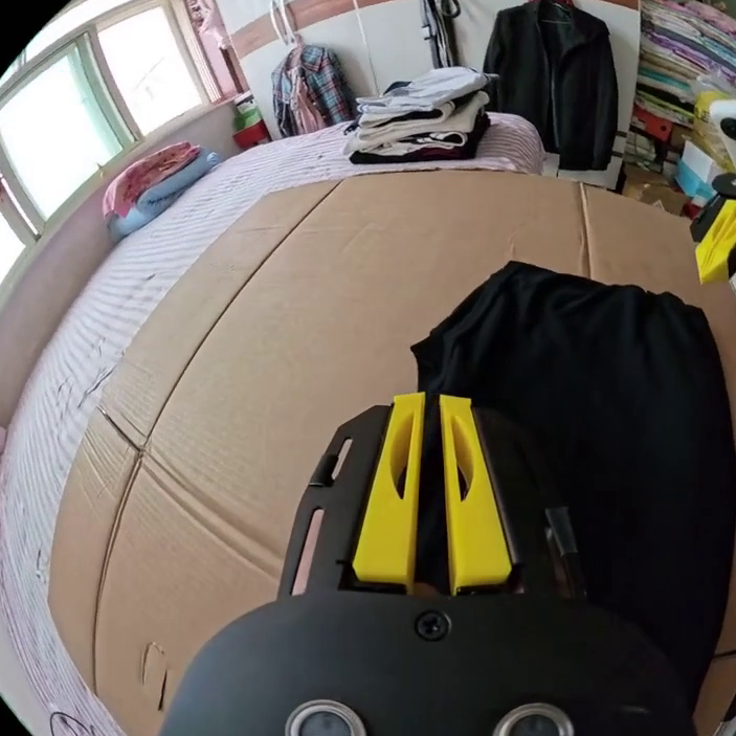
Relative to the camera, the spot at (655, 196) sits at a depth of 999 mm.
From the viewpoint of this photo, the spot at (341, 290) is 415 mm away.
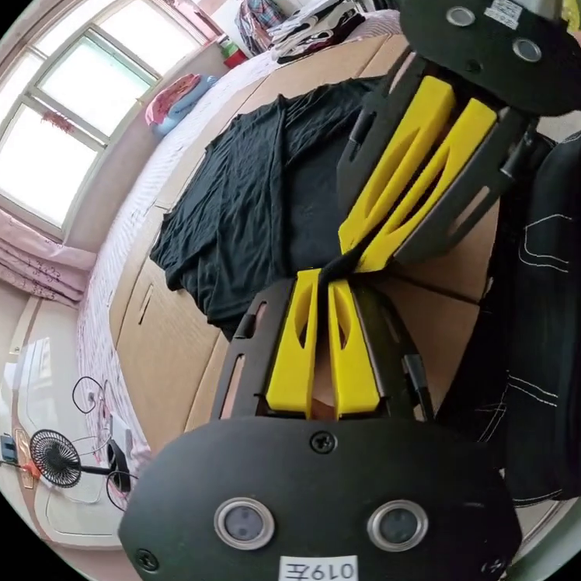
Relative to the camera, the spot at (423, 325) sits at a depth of 178 mm.
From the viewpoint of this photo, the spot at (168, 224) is 600 mm away.
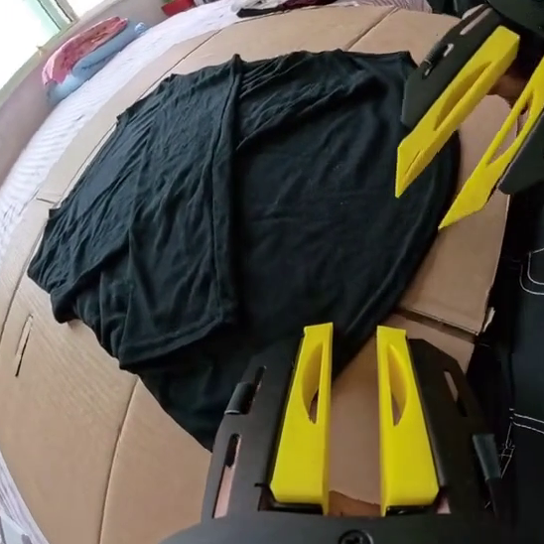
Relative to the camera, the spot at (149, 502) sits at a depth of 209 mm.
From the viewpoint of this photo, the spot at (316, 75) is 364 mm away.
